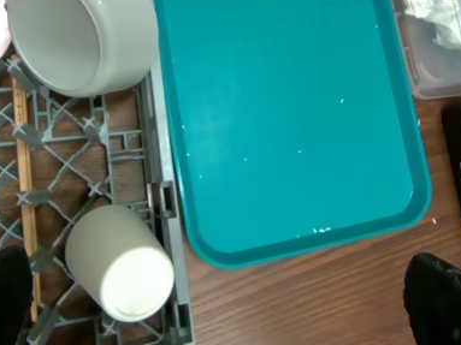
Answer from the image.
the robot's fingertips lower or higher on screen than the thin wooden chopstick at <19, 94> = lower
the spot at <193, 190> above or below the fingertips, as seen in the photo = above
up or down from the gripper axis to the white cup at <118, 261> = down
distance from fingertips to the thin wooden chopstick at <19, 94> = 327 millimeters
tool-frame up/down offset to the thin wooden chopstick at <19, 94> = down by 56 millimeters
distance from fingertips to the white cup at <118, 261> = 204 millimeters
